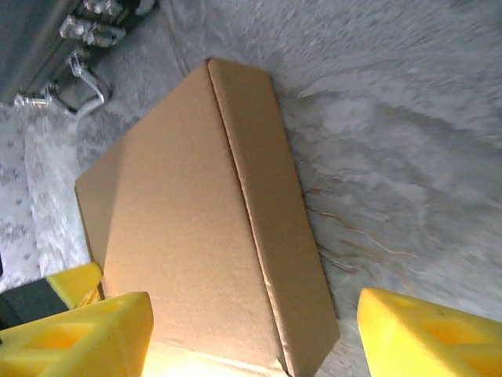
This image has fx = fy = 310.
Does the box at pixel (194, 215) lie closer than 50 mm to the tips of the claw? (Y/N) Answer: N
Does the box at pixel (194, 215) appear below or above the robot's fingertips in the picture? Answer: above
